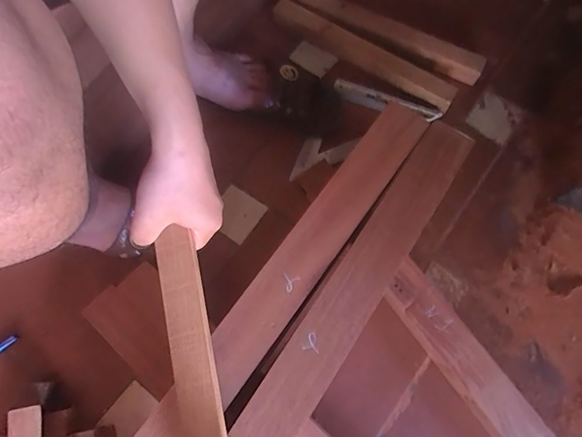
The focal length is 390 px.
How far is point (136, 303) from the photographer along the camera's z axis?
1.627 ft

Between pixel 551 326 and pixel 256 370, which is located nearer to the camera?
pixel 256 370

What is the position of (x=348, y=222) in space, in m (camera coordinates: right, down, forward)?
(0.062, 0.005, 0.426)

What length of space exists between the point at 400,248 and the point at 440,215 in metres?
0.208

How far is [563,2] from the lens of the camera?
73.1cm

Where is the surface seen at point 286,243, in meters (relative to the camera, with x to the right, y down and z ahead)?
(-0.006, 0.027, 0.415)

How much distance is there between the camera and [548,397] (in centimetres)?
50.0

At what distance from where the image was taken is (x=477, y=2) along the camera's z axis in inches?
29.66

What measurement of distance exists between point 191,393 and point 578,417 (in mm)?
496

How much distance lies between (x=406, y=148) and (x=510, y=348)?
31.4 cm

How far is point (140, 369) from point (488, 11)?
0.831 m

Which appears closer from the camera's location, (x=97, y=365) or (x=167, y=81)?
(x=167, y=81)

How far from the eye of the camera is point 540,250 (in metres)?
0.561

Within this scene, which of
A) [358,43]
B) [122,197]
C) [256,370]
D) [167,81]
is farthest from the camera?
[358,43]

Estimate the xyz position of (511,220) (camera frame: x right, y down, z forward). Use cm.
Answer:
(32.7, 0.4, 58.4)

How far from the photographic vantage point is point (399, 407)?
49.7cm

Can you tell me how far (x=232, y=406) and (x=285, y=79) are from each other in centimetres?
45.9

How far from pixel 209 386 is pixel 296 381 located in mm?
86

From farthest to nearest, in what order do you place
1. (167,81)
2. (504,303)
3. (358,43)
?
1. (358,43)
2. (504,303)
3. (167,81)

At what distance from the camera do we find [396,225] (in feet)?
1.401

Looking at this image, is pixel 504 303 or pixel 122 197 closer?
pixel 122 197

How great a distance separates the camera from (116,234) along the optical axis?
1.682 feet

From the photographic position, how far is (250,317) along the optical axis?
1.283 feet
